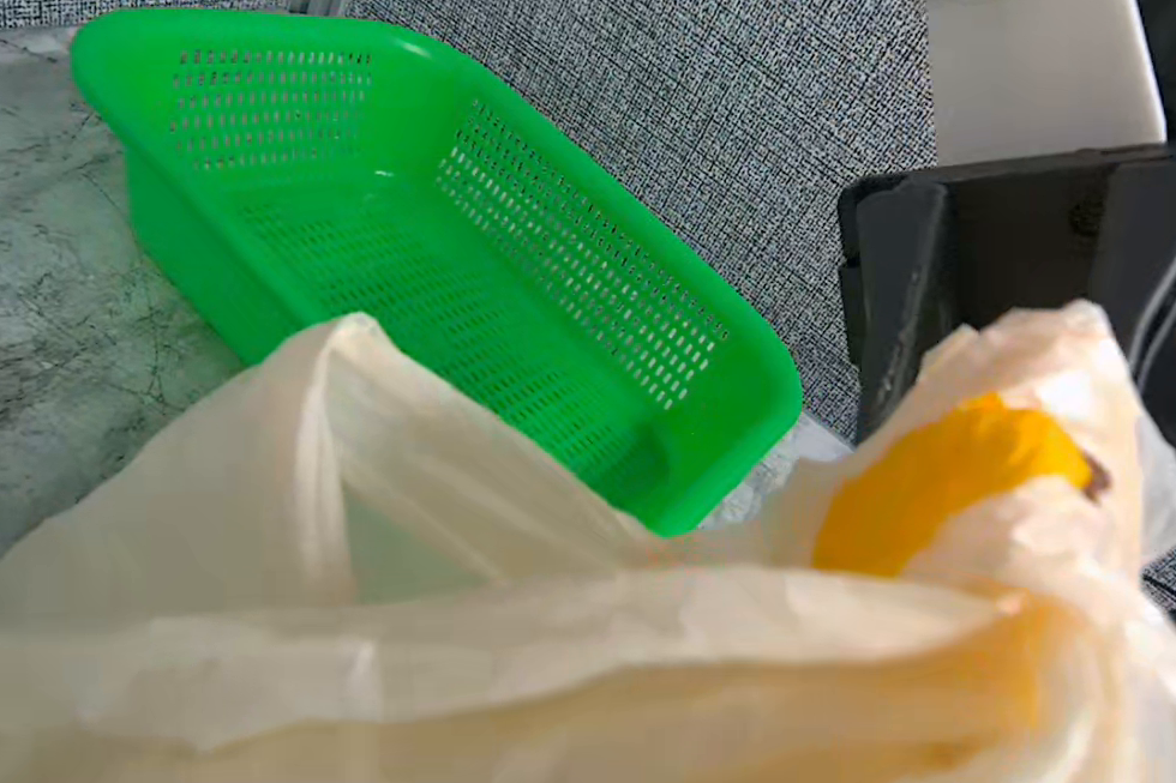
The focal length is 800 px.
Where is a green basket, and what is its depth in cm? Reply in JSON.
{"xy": [346, 178], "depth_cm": 55.5}
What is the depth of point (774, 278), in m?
0.706
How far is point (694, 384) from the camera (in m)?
0.521
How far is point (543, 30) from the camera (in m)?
0.703
